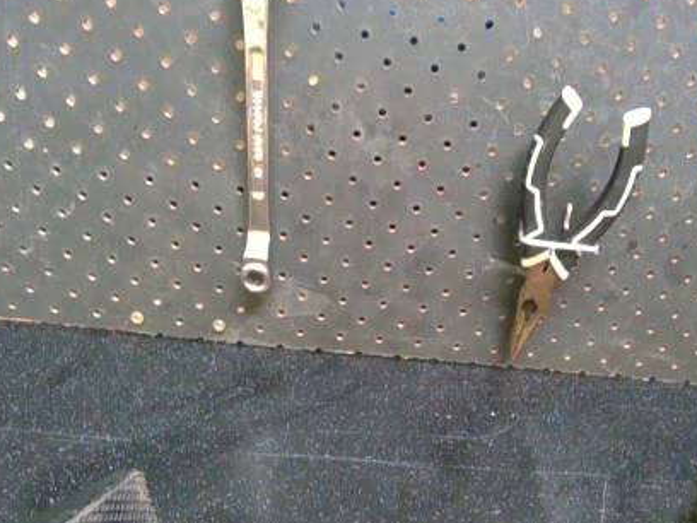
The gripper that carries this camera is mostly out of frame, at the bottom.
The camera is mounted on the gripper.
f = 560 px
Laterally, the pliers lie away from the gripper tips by 7.3 centimeters right.
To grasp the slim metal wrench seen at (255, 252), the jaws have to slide left.
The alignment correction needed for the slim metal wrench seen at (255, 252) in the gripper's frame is 10.4 centimeters left and 4.8 centimeters down.
